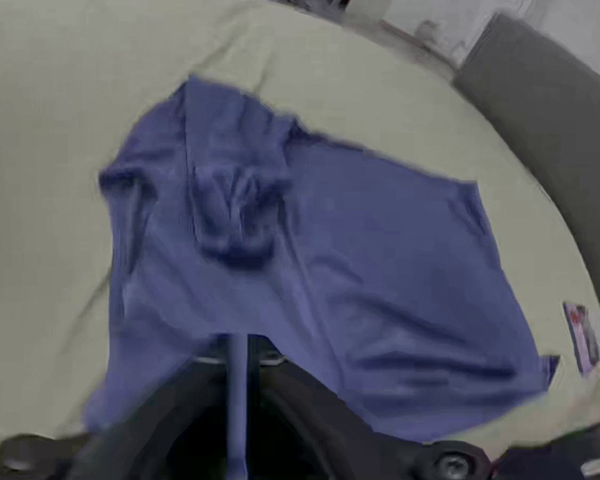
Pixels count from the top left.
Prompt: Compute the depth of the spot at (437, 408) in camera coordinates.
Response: About 7.9 inches from the camera.

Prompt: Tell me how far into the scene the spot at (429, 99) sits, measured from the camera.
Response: Its depth is about 35.0 inches.

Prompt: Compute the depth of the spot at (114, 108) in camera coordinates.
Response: Close to 11.8 inches.

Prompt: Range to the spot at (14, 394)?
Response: Depth: 5.1 inches.

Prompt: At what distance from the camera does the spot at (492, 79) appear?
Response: Maybe 42.6 inches.

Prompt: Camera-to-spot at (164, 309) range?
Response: 8.4 inches, roughly.

